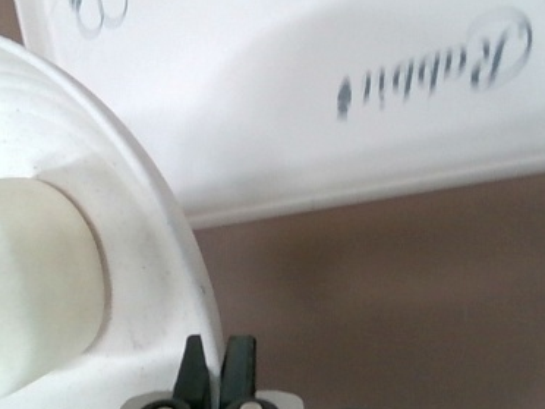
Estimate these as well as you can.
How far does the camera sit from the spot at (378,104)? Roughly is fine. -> ~10 inches
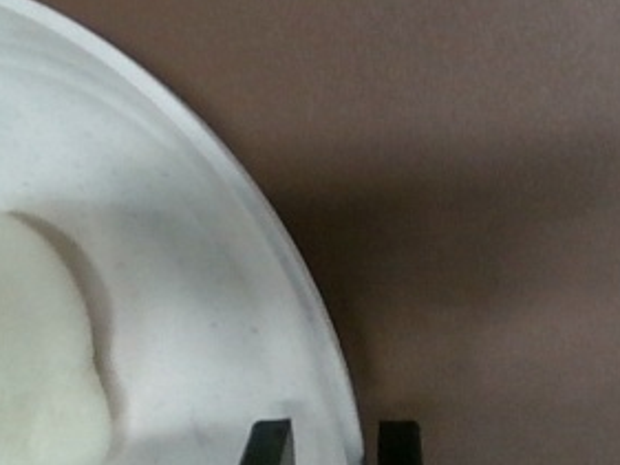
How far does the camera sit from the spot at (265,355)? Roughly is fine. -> ~7 inches
